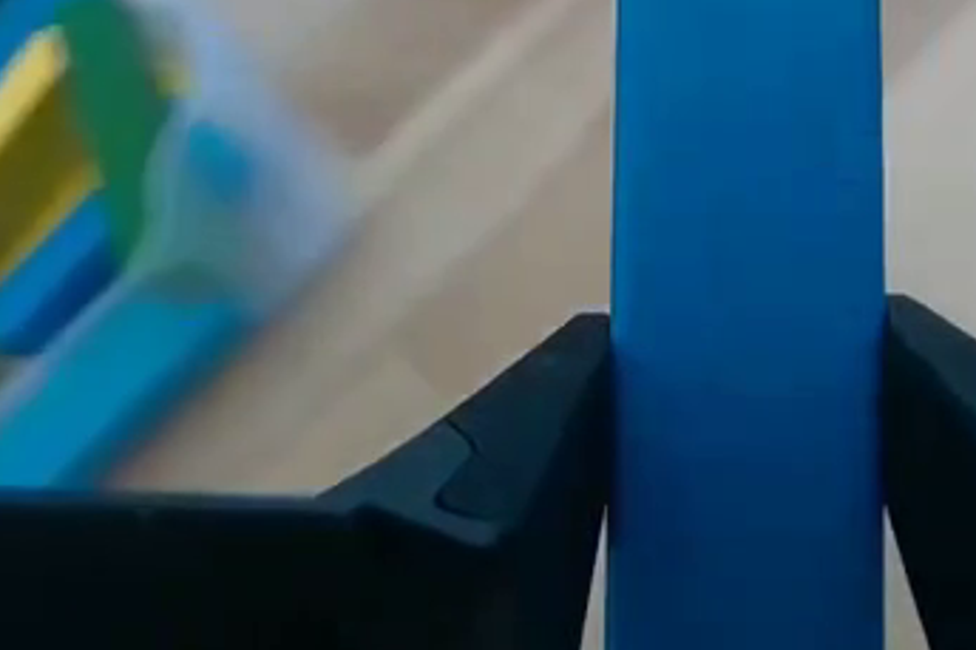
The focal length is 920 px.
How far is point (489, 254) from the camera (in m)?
0.244
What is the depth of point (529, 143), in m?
0.254
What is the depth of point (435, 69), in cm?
26.9
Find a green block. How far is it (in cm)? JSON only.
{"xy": [120, 103], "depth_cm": 22.2}
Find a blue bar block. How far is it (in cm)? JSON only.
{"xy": [63, 273], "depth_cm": 23.2}
